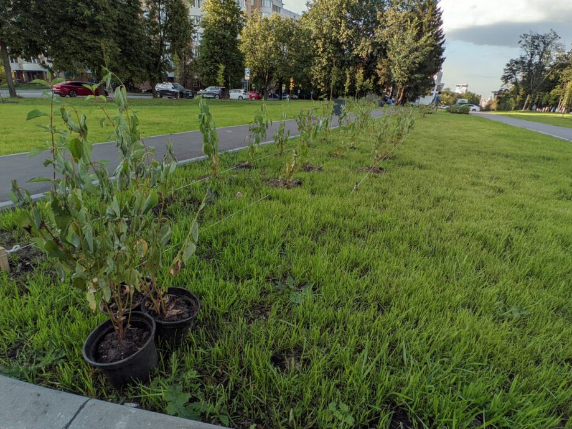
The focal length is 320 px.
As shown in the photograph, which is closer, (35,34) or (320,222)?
(320,222)

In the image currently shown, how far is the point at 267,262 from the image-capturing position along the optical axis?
2540mm

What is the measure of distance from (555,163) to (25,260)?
9.87 m

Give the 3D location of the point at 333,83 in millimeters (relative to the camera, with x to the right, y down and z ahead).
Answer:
(4896, -13763, 33374)

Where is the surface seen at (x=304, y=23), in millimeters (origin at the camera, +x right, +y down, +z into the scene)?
(2031, -22036, 36749)

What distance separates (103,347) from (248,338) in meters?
0.74

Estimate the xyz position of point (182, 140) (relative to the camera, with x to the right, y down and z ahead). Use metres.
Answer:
(-2.55, -1.82, 7.65)

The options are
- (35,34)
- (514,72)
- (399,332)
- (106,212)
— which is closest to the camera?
(106,212)

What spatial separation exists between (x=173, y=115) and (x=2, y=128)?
5.87 metres

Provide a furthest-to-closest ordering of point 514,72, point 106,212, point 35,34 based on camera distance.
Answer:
point 514,72
point 35,34
point 106,212

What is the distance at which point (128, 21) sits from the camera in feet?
73.8

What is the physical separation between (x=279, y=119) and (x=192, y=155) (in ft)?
26.0

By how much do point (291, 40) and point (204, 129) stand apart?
38509 millimetres

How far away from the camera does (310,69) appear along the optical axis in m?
37.4

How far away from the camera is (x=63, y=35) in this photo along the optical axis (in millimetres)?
19953

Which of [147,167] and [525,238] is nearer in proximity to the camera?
[147,167]

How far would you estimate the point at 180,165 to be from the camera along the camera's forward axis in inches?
197

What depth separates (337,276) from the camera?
2.38 metres

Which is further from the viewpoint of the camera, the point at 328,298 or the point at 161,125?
the point at 161,125

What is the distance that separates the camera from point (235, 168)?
202 inches

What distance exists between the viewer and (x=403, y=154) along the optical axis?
23.8ft

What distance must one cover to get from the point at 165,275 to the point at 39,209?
37.8 inches

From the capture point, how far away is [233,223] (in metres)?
3.07
